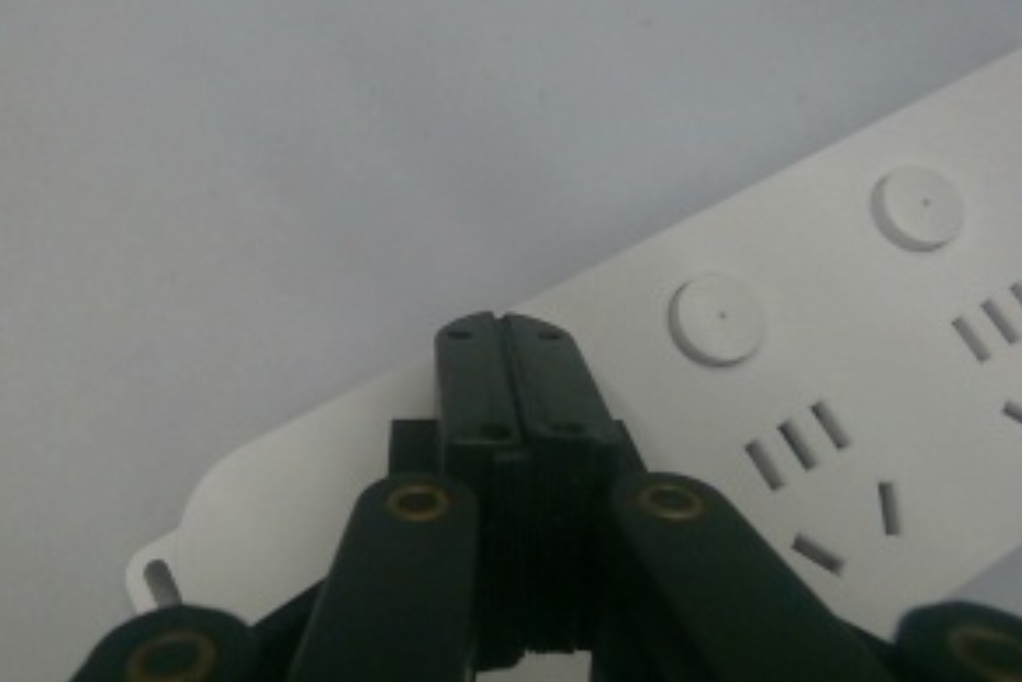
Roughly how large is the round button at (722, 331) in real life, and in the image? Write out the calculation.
Actual span ≈ 1.4 cm
Edge pixels: (697, 282), (738, 363)
Apparent span = √((738 - 697)² + (363 - 282)²) = 91 px
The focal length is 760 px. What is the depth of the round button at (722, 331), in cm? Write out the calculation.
Depth = focal length · actual span / apparent span = 760 · 1.4 / 91 = 11.7 cm
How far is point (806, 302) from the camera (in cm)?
11.8
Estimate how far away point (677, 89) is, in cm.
16.5
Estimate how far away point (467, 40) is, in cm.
16.5
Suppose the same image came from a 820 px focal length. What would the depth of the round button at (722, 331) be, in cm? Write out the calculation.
Depth = focal length · actual span / apparent span = 820 · 1.4 / 91 = 12.6 cm
